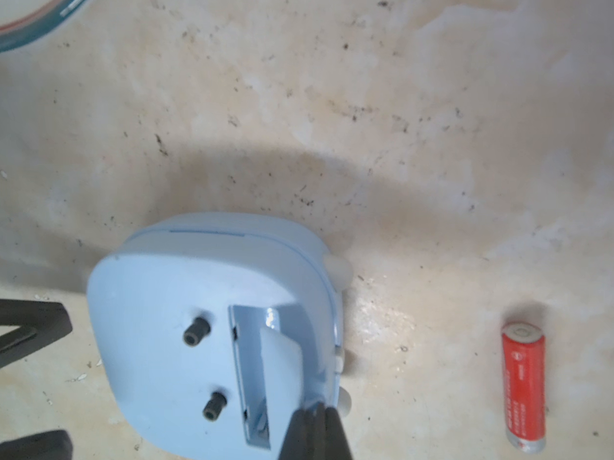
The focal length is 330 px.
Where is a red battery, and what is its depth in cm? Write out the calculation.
Position in the image: (522, 338)
Edge pixels: (523, 322), (524, 451)
Size in the image = sqrt((524 - 523)^2 + (451 - 322)^2) = 129 px
Physical size ≈ 5.0 cm
Distance from the camera = focal length * physical size / size in the image = 330 * 5.0 / 129 = 12.8 cm
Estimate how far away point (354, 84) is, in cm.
11.1
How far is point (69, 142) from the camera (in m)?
0.147
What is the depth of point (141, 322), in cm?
11.3
